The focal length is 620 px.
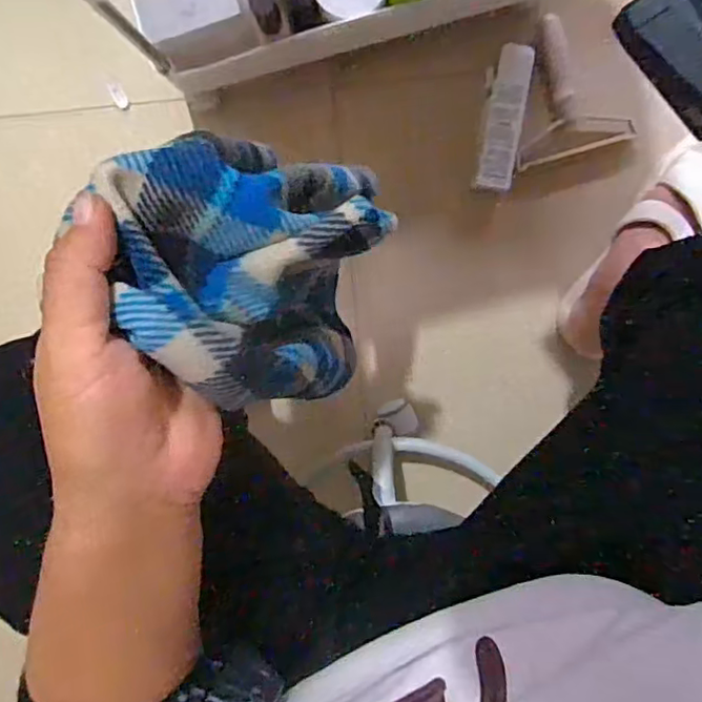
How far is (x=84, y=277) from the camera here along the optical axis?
8.76 inches

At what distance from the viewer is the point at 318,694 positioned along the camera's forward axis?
0.291 m

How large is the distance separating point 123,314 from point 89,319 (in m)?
0.016

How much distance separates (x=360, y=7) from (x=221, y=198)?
46.3 cm

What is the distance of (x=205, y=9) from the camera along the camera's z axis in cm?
58.6

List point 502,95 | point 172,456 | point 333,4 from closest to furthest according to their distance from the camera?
1. point 172,456
2. point 333,4
3. point 502,95

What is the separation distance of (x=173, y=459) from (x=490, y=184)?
558 mm

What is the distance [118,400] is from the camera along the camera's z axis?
0.731ft

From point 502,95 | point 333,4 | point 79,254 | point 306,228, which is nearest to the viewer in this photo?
point 79,254

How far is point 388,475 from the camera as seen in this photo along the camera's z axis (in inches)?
25.14

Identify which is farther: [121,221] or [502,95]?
[502,95]

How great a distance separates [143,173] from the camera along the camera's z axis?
0.812 ft

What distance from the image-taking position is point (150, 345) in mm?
241

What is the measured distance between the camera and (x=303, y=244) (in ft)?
0.910

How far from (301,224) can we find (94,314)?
0.097 meters

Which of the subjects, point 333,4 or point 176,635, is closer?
point 176,635

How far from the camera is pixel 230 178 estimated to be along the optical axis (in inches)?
9.84

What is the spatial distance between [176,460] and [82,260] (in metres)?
0.084

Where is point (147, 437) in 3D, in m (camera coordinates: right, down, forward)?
(-0.076, 0.033, 0.234)

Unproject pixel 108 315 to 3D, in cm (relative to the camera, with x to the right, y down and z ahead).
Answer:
(-9.0, -1.3, 23.2)

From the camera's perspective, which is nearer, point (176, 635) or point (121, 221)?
point (121, 221)

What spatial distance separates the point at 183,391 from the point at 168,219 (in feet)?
0.240

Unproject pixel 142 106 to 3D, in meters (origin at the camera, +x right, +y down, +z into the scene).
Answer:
(-0.244, -0.285, 0.728)
